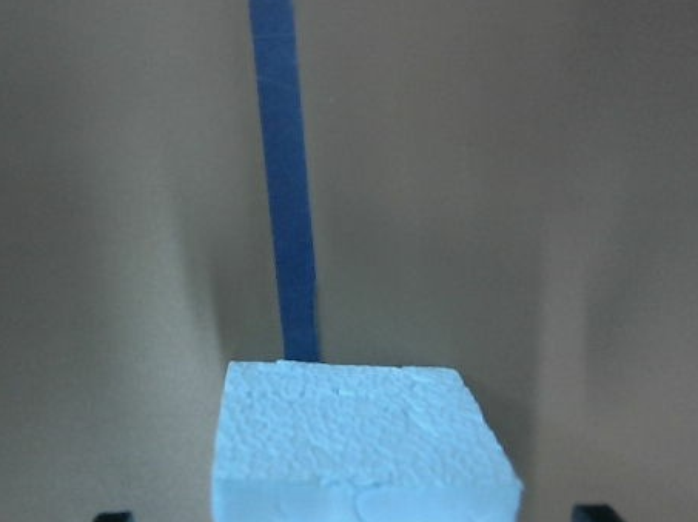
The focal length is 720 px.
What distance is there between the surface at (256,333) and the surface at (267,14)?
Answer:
Best guess: 7.7cm.
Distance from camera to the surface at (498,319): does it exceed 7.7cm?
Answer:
Yes
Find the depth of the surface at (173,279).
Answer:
Roughly 17.6cm.
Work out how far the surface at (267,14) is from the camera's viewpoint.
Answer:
Maybe 16.3cm.
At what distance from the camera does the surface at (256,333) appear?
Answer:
Approximately 18.2cm.
